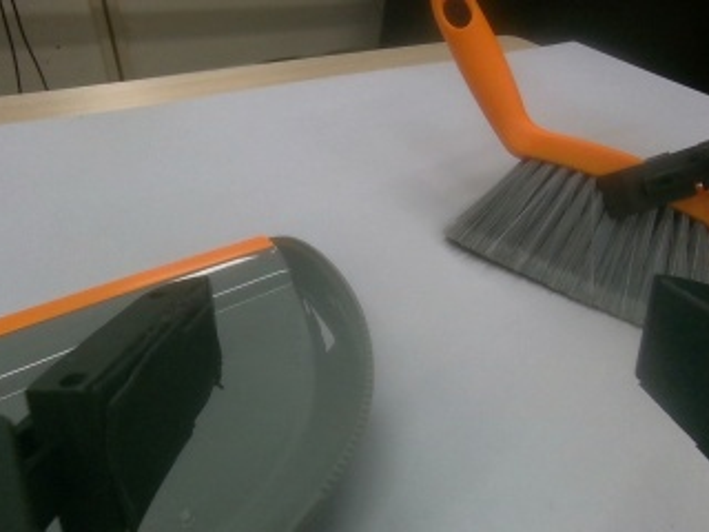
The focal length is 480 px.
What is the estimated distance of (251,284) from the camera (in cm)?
23.2

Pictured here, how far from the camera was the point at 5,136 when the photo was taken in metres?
0.315

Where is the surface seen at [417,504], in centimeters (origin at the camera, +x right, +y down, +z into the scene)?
(2.2, 8.2, 16.4)

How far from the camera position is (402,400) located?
194 mm

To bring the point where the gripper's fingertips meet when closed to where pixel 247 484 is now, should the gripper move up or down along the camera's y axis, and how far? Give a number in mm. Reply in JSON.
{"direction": "down", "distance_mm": 66}

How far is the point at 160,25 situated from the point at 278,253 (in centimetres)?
138.4

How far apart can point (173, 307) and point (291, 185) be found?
0.230 meters

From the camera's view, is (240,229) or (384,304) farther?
(240,229)

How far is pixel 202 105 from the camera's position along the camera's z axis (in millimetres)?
373

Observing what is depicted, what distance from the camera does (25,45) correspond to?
45.46 inches

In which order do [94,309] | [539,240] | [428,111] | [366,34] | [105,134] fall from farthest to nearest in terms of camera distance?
[366,34] → [428,111] → [105,134] → [539,240] → [94,309]

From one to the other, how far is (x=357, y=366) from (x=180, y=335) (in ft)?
0.346

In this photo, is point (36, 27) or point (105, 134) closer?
point (105, 134)

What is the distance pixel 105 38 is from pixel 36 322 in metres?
1.354

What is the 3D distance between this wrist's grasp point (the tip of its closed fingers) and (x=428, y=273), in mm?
142

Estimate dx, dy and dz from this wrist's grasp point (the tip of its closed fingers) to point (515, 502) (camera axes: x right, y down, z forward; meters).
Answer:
(0.041, 0.076, 0.054)

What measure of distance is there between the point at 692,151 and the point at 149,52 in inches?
58.39

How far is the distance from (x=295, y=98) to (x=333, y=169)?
112mm

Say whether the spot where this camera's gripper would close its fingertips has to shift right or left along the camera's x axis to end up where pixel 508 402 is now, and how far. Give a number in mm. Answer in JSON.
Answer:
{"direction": "right", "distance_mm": 48}

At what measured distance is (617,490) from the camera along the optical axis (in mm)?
172

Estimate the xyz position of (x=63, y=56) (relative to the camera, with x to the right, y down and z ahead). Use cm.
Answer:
(-73.2, -52.8, 124.6)

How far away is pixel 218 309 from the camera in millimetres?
220

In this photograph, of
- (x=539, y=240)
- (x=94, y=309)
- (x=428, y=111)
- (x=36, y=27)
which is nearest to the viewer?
(x=94, y=309)

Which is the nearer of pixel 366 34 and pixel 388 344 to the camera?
pixel 388 344

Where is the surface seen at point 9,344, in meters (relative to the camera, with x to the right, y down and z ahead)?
(-0.133, 0.030, 0.192)

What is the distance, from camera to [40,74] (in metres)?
1.214

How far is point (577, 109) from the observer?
0.450 m
